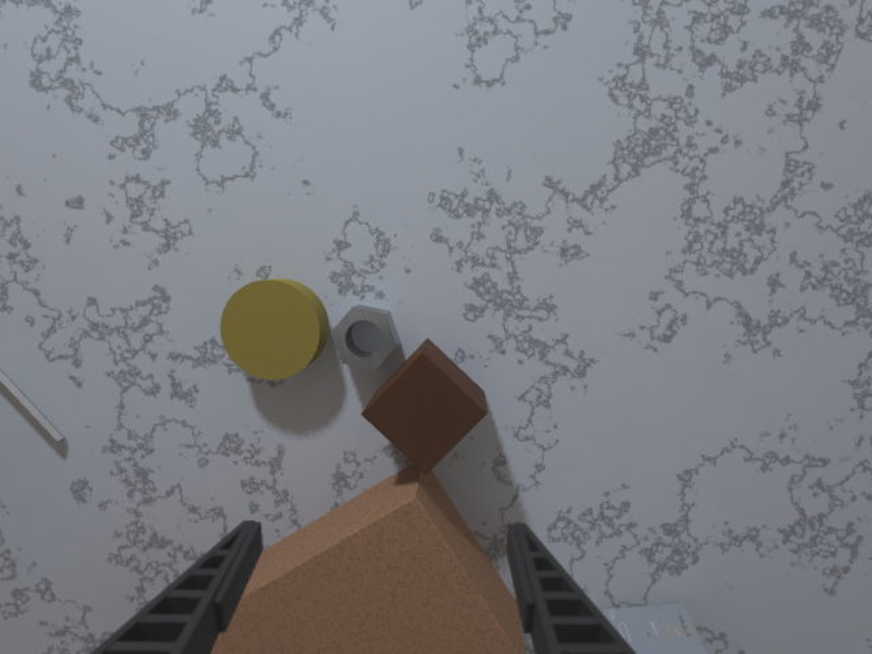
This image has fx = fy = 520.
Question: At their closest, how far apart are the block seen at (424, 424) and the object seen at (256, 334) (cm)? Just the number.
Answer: 3.9

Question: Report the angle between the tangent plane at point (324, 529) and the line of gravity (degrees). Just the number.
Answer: 0

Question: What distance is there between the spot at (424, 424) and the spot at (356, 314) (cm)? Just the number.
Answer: 7.1

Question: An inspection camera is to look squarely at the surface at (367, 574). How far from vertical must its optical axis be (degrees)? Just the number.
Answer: 0

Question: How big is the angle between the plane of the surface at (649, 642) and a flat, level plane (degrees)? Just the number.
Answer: 75

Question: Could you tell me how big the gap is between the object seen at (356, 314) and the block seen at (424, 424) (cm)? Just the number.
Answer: 0.9

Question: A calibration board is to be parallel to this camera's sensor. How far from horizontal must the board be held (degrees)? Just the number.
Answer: 8

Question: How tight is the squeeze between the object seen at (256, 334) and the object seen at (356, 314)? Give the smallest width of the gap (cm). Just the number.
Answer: 0.5

